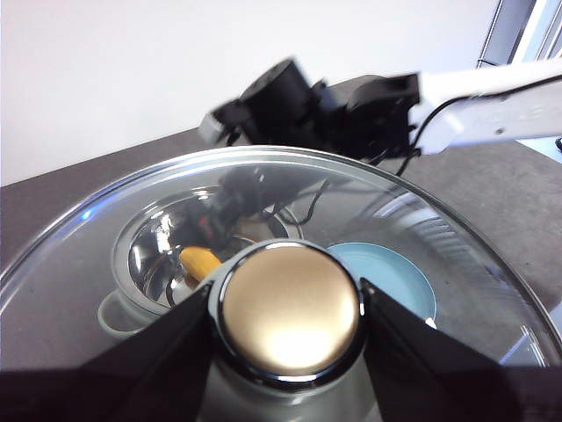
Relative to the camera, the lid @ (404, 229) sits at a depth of 23.1 centimetres.
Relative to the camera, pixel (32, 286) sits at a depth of 18.3 centimetres.
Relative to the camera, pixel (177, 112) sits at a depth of 93.7 centimetres.
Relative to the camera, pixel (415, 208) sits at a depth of 22.6 centimetres.
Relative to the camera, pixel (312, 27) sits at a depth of 103.7 centimetres.
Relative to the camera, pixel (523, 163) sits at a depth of 91.5 centimetres.
